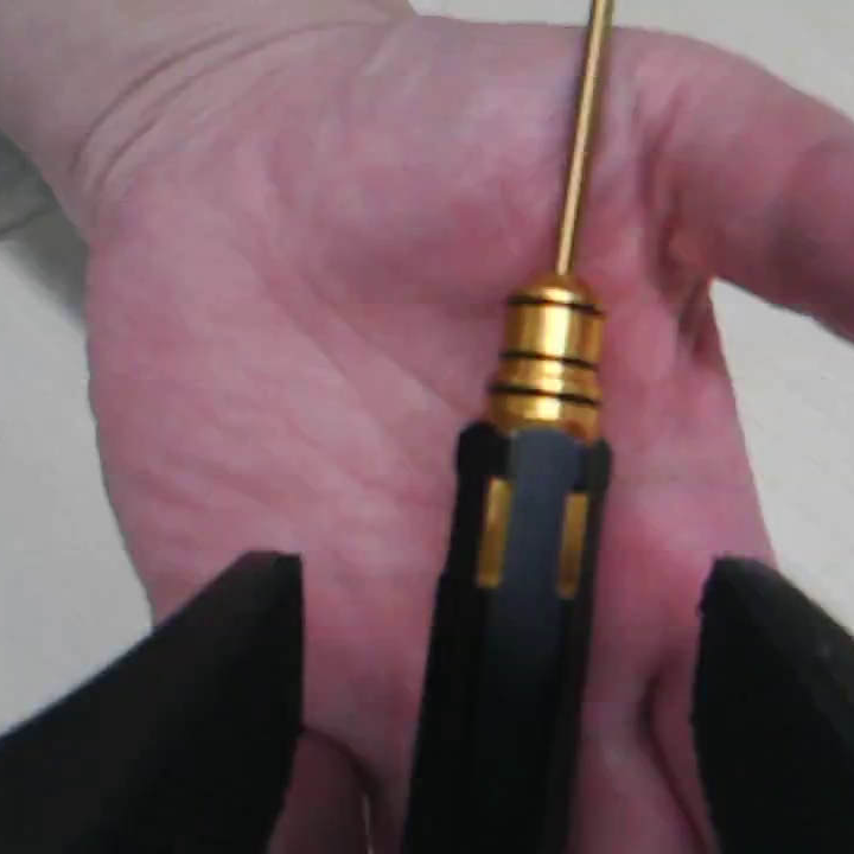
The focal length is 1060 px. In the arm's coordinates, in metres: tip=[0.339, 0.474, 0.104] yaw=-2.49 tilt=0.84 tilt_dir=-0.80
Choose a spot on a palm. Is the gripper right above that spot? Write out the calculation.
Palm: pixel (291, 298)
Going straight down, the gripper lands at: (499, 633)
Error right in the picture ≈ -0.026 m
Error up in the picture ≈ 0.040 m
Picture right, in the arm's axes = (cos(yaw), sin(yaw)) = (cos(-2.49), sin(-2.49)) = (-0.795, -0.606)
Picture up, in the arm's axes = (-sin(yaw), cos(yaw)) = (0.606, -0.795)
Move = error right × picture right + error up × picture up = -0.026 × (-0.795, -0.606) + 0.040 × (0.606, -0.795) = (0.045, -0.016) m
New position = tip + move = (0.339, 0.474) + (0.045, -0.016) = (0.384, 0.458) m
Length of the move = √(0.045² + (-0.016)²) = 0.048 m
Lined up (within 0.02 m)? 0.048 ≥ 0.02, so no
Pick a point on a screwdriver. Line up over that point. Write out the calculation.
Screwdriver: pixel (539, 357)
Going straight down, the gripper lands at: (499, 633)
Error right in the picture ≈ 0.005 m
Error up in the picture ≈ 0.026 m
Picture right, in the arm's axes = (cos(yaw), sin(yaw)) = (cos(-2.49), sin(-2.49)) = (-0.795, -0.606)
Picture up, in the arm's axes = (-sin(yaw), cos(yaw)) = (0.606, -0.795)
Move = error right × picture right + error up × picture up = 0.005 × (-0.795, -0.606) + 0.026 × (0.606, -0.795) = (0.012, -0.024) m
New position = tip + move = (0.339, 0.474) + (0.012, -0.024) = (0.351, 0.450) m
Length of the move = √(0.012² + (-0.024)²) = 0.027 m
Already lined up (within 0.02 m)? 0.027 ≥ 0.02, so no
